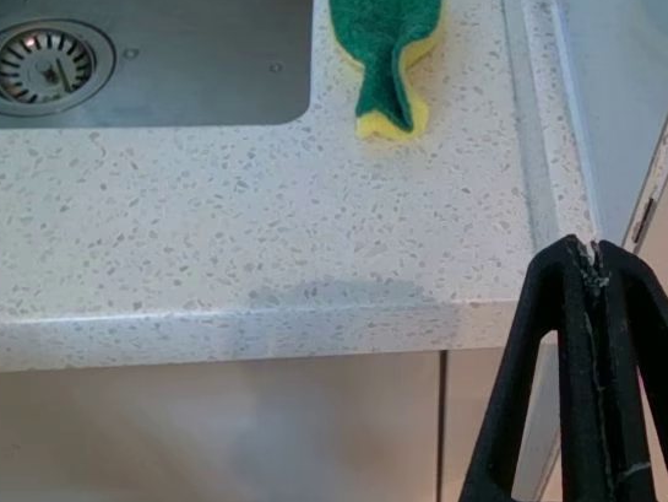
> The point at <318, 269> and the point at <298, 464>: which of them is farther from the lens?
the point at <298, 464>
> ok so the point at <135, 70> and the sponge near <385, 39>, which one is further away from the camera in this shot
the point at <135, 70>
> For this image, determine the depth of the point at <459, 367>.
approx. 35.8cm
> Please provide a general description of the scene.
The photograph shows a pale speckled countertop with a metal sink set into it and a green and yellow sponge resting beside the sink. Light-coloured cabinet fronts are visible below the counter. The black fingers of a gripper extend into view at the lower right.
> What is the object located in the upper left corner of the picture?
It is a metal sink with a round drain strainer.
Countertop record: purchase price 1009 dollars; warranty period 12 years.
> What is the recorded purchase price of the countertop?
1009 dollars
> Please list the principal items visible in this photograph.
Sponge, sink, countertop, cabinet fronts, black gripper
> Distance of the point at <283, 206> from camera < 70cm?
yes
